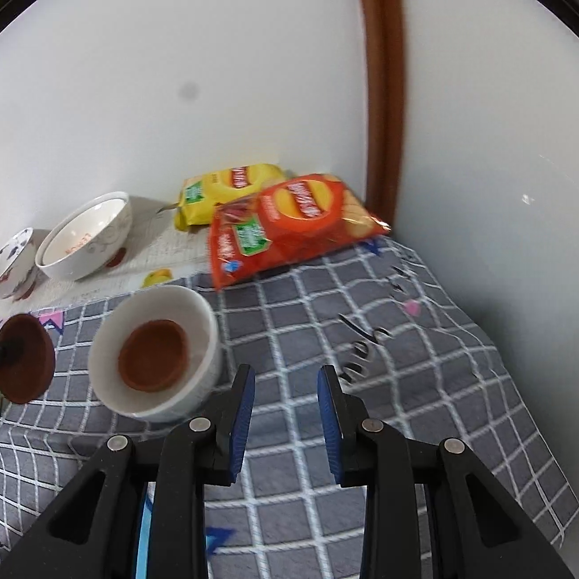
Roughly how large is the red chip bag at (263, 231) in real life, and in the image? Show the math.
Physical span: about 17.7 cm
Edge pixels: (209, 250), (357, 200)
Span in the image = sqrt((357 - 209)^2 + (250 - 200)^2) = 156 px
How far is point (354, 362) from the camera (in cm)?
21.4
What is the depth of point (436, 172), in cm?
34.5
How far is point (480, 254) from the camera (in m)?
0.31
